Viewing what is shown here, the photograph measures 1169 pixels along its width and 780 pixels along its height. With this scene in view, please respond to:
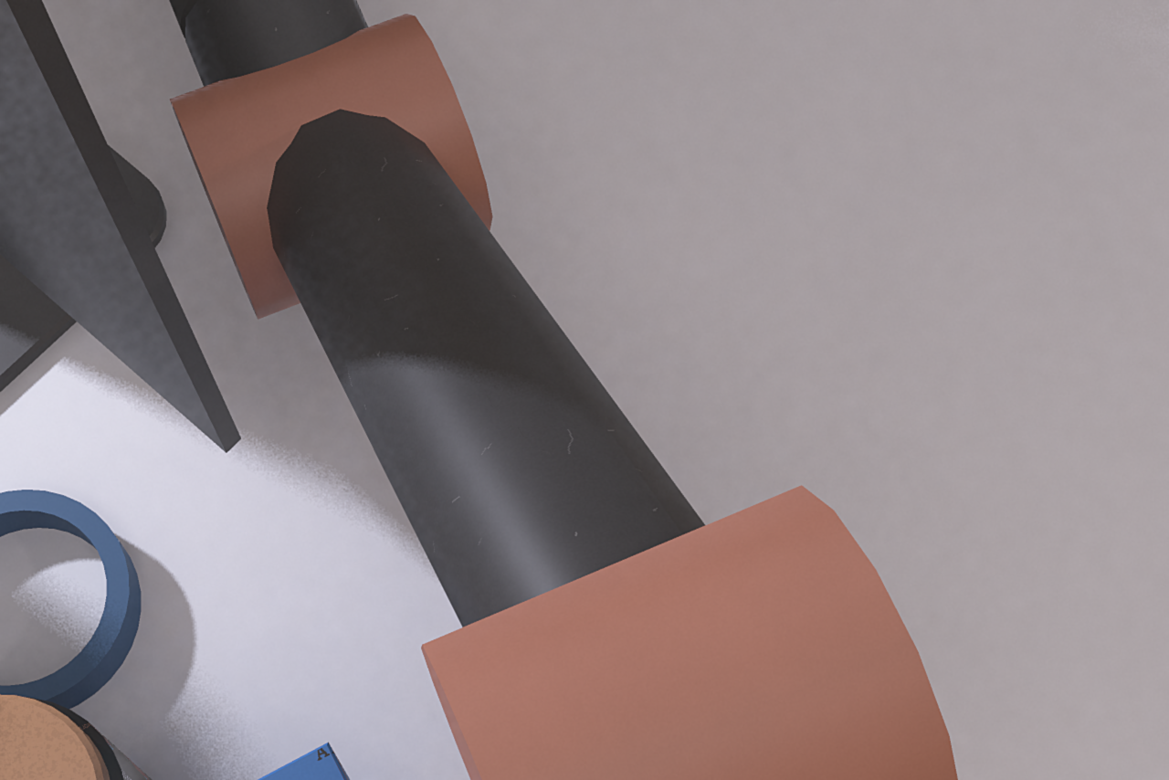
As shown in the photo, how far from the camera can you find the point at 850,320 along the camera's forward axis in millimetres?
859

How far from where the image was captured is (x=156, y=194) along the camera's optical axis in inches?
34.28

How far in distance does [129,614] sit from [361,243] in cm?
29.1

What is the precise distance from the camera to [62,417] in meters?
0.838

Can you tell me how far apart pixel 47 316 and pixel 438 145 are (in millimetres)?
287

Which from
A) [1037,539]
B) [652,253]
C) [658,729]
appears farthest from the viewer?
[652,253]

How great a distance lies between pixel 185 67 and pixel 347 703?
0.327m

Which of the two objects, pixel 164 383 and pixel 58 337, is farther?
pixel 58 337

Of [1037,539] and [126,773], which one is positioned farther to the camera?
[1037,539]

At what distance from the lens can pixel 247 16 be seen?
0.660m

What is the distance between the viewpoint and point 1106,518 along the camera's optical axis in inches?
32.39

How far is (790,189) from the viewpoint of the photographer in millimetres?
885

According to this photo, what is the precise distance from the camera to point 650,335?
0.855 metres

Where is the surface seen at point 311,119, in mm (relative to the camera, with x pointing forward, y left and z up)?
(634, 93, 92)

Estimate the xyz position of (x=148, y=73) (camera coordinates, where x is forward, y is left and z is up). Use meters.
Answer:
(0.907, 0.212, 0.154)

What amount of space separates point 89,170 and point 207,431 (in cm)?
20.8

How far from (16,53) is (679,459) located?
0.427 m

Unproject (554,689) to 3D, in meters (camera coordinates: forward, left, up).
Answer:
(0.374, 0.006, -0.060)

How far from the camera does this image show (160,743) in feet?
2.565

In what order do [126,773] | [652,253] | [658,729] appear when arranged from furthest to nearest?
[652,253]
[126,773]
[658,729]

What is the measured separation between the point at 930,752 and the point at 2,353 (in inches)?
22.63

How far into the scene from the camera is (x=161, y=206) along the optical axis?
86.9 centimetres
